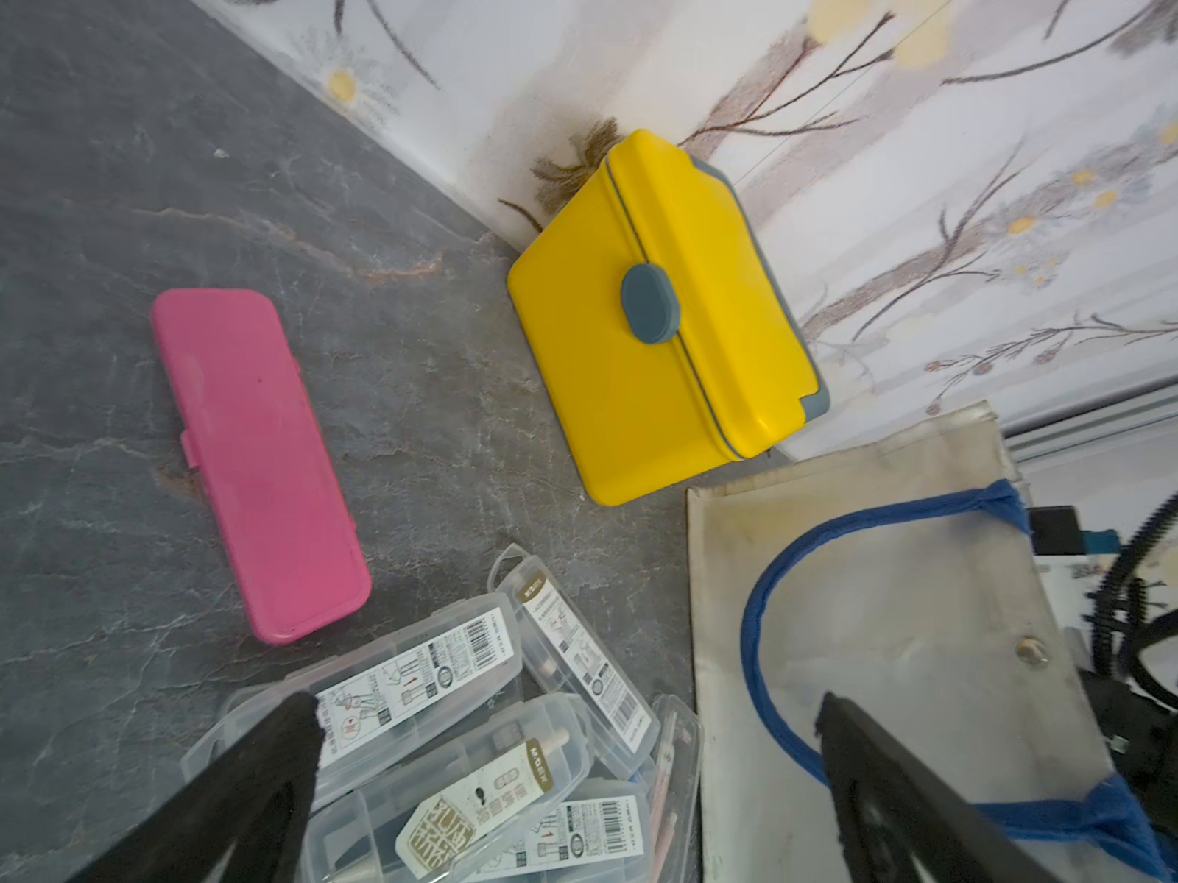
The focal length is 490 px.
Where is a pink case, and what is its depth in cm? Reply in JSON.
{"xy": [250, 439], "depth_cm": 21.9}
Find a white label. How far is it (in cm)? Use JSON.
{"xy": [373, 700], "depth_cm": 19.4}
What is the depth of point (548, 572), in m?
0.300
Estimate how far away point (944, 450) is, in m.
0.325
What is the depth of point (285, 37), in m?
0.333
